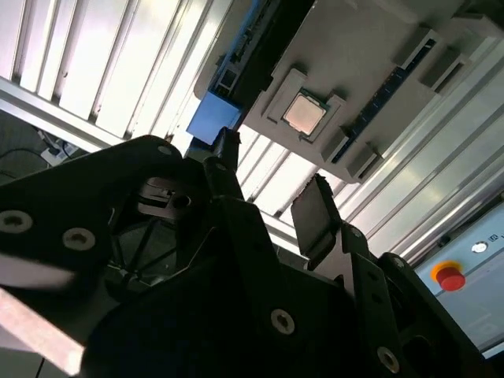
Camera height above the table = 321 millimeters
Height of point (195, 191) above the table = 237 millimeters
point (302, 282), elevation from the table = 260 millimeters
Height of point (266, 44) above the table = 157 millimeters
